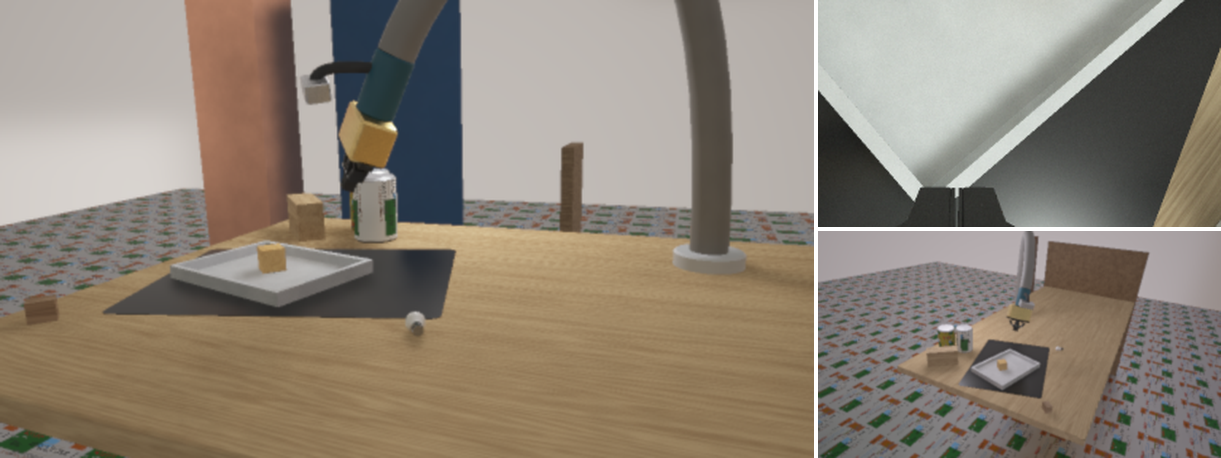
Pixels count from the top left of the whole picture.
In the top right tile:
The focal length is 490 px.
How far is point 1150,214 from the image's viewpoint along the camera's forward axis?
29.2 cm

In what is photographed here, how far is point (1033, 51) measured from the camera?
255 mm

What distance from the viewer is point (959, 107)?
243mm

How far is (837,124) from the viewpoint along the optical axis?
225mm

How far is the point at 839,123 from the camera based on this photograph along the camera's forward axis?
0.738ft

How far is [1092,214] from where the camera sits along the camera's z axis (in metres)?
0.278

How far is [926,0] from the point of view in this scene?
0.765ft

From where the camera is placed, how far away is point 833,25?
0.716 feet

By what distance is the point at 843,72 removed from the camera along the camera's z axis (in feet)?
0.726
